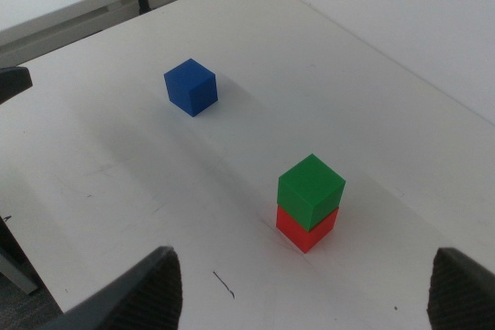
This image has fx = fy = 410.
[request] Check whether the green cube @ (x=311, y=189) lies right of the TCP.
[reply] yes
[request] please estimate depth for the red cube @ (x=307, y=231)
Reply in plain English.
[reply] 446 mm from the camera.
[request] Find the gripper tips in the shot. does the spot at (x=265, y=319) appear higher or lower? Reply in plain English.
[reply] In the shot, the spot at (x=265, y=319) appears lower than the gripper tips.
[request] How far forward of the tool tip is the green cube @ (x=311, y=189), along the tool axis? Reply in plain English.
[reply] That'd be 279 mm.
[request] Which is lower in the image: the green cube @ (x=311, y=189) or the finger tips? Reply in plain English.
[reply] The finger tips are lower in the image.
